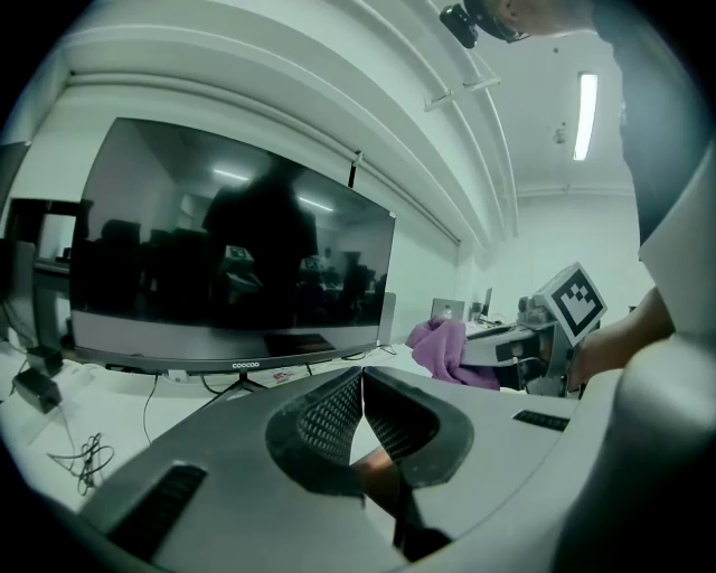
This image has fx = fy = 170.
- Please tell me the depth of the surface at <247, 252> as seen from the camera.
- about 22 cm
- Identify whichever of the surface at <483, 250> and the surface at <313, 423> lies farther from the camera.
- the surface at <483, 250>
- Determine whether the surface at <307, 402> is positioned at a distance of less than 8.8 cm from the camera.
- yes
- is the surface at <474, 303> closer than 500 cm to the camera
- yes
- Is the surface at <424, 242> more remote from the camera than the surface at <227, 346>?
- yes
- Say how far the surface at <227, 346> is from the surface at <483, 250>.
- about 329 cm
